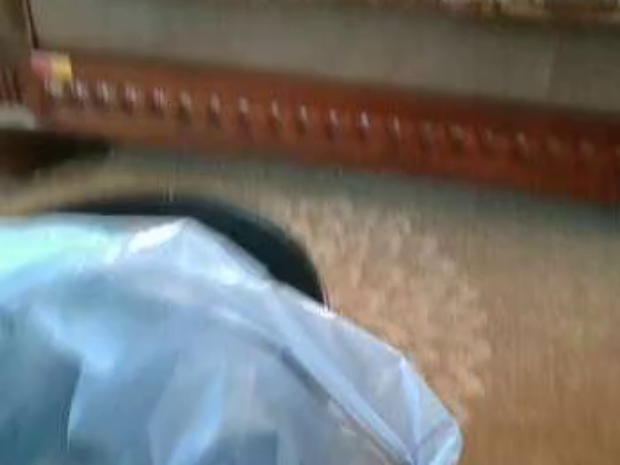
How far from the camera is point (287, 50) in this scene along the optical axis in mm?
751

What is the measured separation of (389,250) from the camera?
2.582ft

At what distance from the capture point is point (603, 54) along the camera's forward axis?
649 mm

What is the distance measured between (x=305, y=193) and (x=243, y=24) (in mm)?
219

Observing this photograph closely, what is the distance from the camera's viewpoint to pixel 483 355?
2.089 ft

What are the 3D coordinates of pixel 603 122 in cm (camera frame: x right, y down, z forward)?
(35.2, -10.0, 67.4)

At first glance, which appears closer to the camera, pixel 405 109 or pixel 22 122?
pixel 405 109

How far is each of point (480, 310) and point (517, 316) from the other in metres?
0.045

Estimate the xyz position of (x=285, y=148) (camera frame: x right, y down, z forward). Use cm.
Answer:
(-2.9, -8.2, 79.0)

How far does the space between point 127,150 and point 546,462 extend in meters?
0.761

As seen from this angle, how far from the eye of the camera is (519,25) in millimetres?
663

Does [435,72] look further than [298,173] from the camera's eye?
No

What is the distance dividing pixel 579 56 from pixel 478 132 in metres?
0.132

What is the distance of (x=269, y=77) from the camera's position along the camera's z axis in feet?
2.514

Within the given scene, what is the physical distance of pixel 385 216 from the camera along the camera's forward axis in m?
0.844

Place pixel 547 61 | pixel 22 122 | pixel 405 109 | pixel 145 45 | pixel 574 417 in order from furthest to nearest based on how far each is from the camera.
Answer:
pixel 22 122
pixel 145 45
pixel 405 109
pixel 547 61
pixel 574 417

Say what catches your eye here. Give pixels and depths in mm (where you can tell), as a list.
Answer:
- garbage bag [68, 448]
- trash bin [268, 239]: 338 mm
- floral-patterned carpet [604, 341]: 641 mm

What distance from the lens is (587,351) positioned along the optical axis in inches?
24.80
